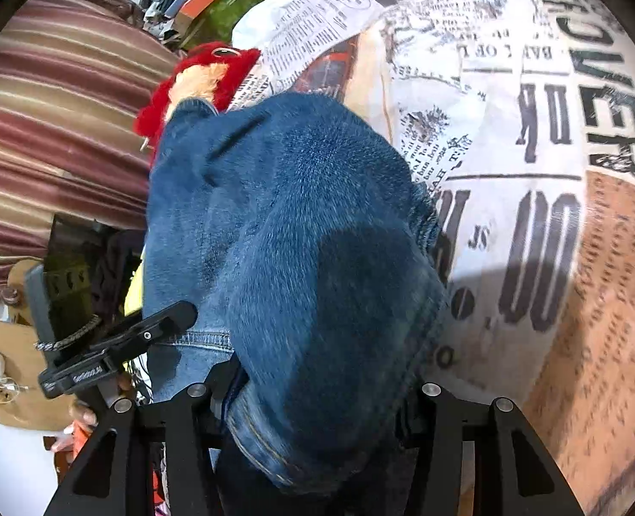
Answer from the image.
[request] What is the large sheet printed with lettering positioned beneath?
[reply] The printed sheet lies beneath the blue denim item.
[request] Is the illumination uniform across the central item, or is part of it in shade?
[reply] The illumination is uneven, as a dark shadow falls across part of the central item.
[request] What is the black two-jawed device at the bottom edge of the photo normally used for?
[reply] It is normally used for grasping and holding objects.
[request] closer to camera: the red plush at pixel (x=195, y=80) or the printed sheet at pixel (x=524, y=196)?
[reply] the printed sheet
